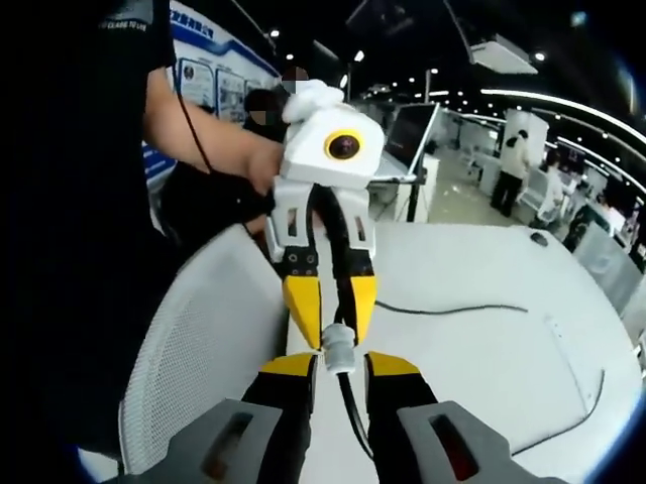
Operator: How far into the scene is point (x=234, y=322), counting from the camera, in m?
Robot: 0.285
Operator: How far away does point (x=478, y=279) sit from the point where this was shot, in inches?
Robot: 16.9
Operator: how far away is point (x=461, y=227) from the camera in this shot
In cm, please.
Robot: 63.7
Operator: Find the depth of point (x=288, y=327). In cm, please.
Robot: 37.0
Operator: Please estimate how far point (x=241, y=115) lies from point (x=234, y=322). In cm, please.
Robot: 309.7
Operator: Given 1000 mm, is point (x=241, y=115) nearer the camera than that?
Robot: nope
